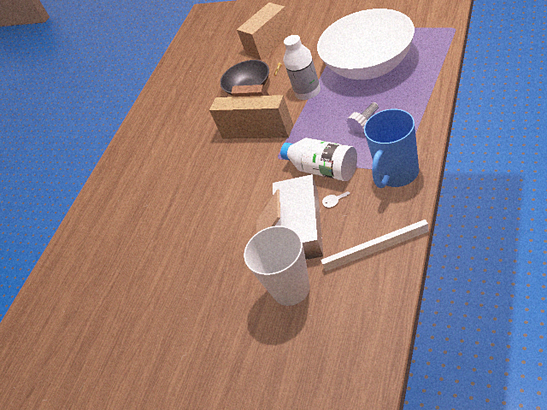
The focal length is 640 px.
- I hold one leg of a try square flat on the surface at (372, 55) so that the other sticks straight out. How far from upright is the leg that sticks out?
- 0 deg
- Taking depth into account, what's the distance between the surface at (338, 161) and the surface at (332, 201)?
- 2.6 in
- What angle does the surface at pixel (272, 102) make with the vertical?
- 90 deg
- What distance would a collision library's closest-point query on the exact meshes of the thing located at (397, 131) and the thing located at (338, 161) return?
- 1.4 in
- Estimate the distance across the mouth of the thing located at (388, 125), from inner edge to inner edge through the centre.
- 2.9 in
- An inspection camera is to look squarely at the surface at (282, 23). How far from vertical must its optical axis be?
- 90 deg
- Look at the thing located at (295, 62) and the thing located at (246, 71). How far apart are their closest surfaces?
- 2.2 in
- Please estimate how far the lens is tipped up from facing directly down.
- 44 deg
